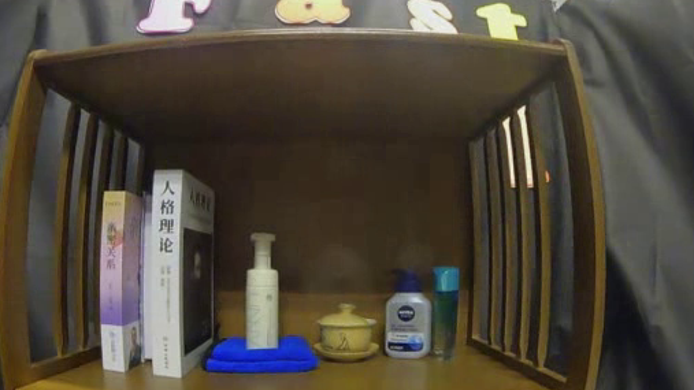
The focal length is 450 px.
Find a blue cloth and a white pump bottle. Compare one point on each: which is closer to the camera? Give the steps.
Blue cloth: at (289, 359), depth ≈ 51.4 cm
White pump bottle: at (259, 279), depth ≈ 57.7 cm
Compare the depths: 51.4 < 57.7
Closer to the camera: blue cloth
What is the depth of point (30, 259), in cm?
85.4
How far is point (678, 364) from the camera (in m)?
0.704
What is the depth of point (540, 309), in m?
0.424
